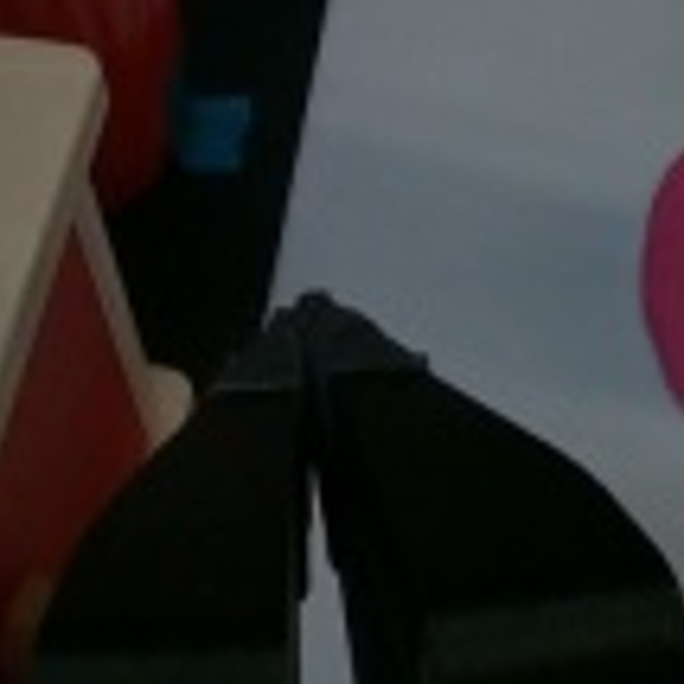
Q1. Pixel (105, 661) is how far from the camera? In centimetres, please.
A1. About 7.4 cm

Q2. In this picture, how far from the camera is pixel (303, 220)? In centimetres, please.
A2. About 29.9 cm

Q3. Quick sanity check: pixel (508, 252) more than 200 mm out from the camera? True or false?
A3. True

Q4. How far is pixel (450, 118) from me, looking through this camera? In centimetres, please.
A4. About 31.0 cm

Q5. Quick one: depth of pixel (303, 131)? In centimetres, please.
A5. About 31.3 cm

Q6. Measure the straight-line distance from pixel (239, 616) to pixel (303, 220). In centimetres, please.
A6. About 22.5 cm

